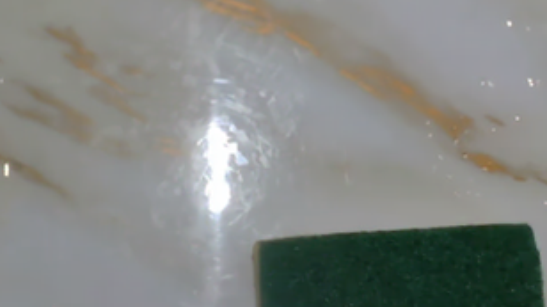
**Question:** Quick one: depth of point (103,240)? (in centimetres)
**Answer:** It's about 22.7 cm away.

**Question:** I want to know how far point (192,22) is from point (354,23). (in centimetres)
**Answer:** 4.8 cm or so.

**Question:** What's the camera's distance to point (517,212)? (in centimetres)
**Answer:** That's 23.4 cm.

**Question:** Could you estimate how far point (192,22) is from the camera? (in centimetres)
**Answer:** About 23.8 cm.

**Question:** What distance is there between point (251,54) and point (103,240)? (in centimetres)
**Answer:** That's roughly 6.9 cm.

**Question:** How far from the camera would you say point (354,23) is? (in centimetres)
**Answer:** The camera is 24.0 cm from point (354,23).

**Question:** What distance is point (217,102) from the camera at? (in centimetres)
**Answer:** Looks like 23.5 cm.

